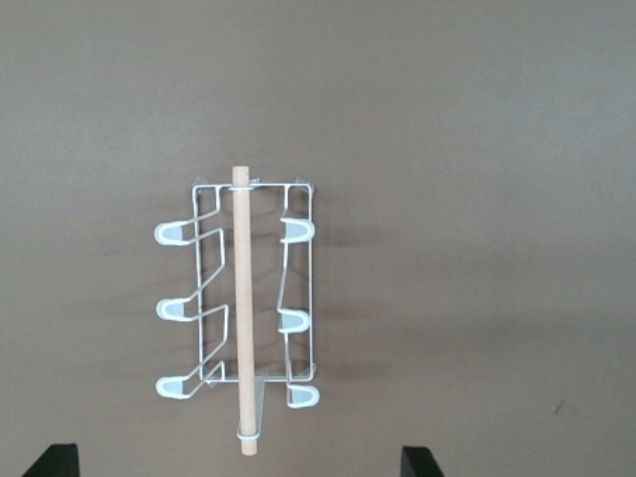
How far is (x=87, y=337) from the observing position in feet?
2.04

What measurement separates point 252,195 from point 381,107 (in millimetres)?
173

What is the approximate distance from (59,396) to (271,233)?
1.069 feet

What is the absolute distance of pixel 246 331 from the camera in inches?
17.83

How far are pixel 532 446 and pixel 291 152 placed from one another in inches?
17.97

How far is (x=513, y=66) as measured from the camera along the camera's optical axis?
2.039 ft

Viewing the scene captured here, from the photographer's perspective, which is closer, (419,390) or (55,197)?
(55,197)

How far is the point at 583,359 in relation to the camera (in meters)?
0.66

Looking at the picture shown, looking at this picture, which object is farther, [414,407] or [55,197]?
[414,407]

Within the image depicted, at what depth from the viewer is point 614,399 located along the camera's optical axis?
0.66 meters

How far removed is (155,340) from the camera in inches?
24.64

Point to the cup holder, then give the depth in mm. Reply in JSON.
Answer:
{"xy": [240, 306], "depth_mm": 450}

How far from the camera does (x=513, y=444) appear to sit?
26.04 inches

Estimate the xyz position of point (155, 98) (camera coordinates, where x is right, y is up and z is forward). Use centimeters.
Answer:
(-18.2, 15.5, 60.2)

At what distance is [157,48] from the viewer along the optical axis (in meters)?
0.60

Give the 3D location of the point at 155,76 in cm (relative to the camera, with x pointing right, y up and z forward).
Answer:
(-18.1, 17.9, 60.0)

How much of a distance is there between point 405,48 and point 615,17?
8.91 inches
